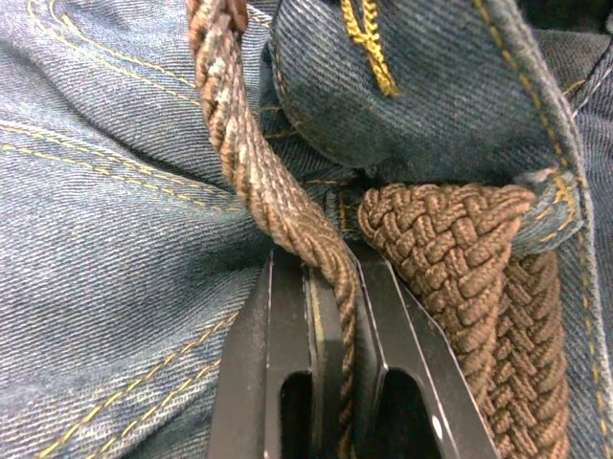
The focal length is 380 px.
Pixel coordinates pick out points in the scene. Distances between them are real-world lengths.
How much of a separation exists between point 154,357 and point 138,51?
8.0 centimetres

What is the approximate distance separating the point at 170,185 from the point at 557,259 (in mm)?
86

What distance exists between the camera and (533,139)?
6.5cm

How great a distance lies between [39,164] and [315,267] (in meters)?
0.072

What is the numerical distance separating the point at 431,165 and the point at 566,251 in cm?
3.1

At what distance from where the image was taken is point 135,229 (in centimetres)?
8.0

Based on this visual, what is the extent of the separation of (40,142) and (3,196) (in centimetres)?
1.6

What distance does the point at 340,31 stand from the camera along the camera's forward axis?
0.066m

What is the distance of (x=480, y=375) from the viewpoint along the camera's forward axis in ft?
0.212

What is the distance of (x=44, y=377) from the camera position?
2.80 inches

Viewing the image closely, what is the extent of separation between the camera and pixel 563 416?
0.227 ft

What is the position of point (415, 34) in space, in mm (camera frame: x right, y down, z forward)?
(18, -31, 61)

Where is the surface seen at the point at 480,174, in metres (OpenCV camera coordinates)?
(0.034, -0.010, 0.073)

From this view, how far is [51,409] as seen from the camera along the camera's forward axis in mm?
65

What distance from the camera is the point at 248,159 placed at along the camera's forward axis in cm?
6.1

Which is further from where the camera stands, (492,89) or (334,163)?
(334,163)

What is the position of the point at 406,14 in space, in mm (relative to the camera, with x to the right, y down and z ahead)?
(16, -34, 60)

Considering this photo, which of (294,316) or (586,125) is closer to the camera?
(294,316)

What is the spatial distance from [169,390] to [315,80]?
65 mm

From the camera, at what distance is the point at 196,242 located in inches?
3.23
